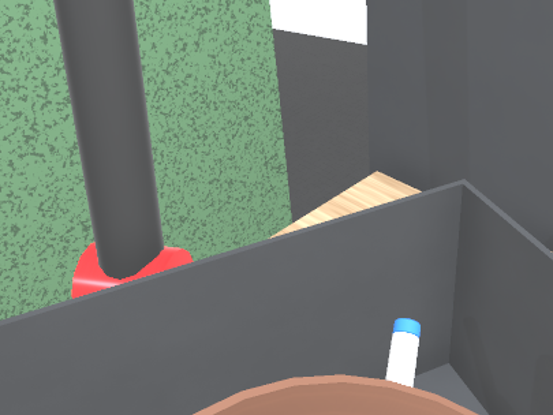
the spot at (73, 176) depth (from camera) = 0.683 m
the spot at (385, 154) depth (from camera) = 0.699 m
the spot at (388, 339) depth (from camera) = 0.447 m
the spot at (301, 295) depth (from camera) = 0.394 m
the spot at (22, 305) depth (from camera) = 0.706 m
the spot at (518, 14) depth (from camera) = 0.498 m
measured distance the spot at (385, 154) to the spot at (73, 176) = 0.343 m
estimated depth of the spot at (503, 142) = 0.568 m
